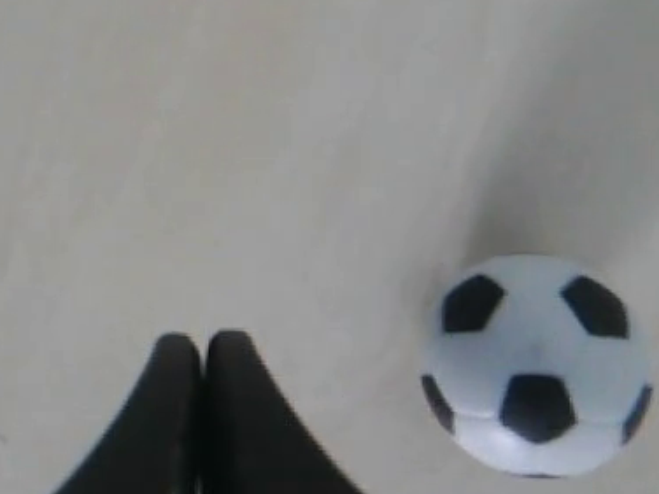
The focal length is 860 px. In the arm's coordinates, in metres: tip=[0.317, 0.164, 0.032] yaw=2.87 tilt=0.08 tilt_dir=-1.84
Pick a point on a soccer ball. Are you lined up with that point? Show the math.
Soccer ball: at (538, 365)
Spot straight below the gripper: (205, 285)
Gap right in the image ~ 0.046 m
Gap up in the image ~ 0.005 m (measured parallel to the ground, though from here the point appears below the landing spot)
Image right, in the arm's axes = (cos(yaw), sin(yaw)) = (cos(2.87), sin(2.87)) = (-0.963, 0.268)
Image up, in the arm's axes = (-sin(yaw), cos(yaw)) = (-0.268, -0.963)
Move = gap right * image right + gap up * image up = 0.046 * (-0.963, 0.268) + 0.005 * (-0.268, -0.963) = (-0.046, 0.008) m
New position = tip + move = (0.317, 0.164) + (-0.046, 0.008) = (0.271, 0.172) m
Length of the move = sqrt((-0.046)**2 + 0.008**2) = 0.047 m
Lined up (within 0.02 m)? 0.047 >= 0.02, so no
